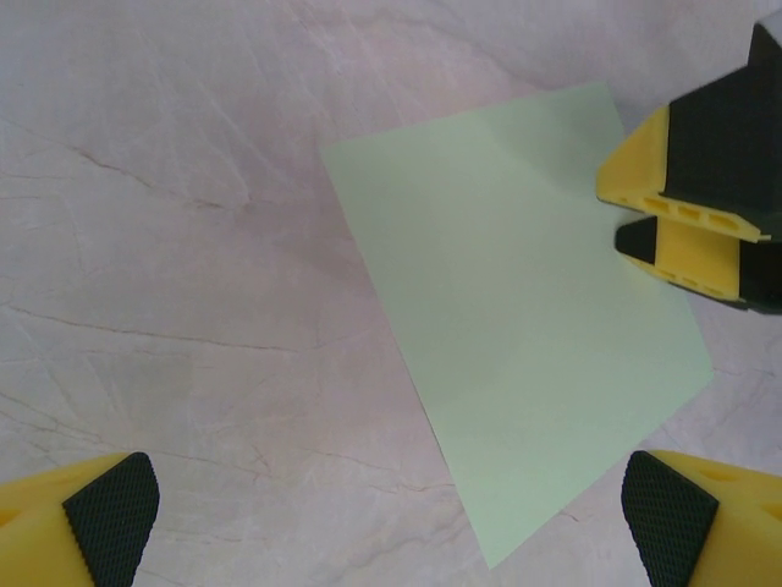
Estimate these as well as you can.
[INFO] gap fingertips the green sheet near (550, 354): 15.9 cm.
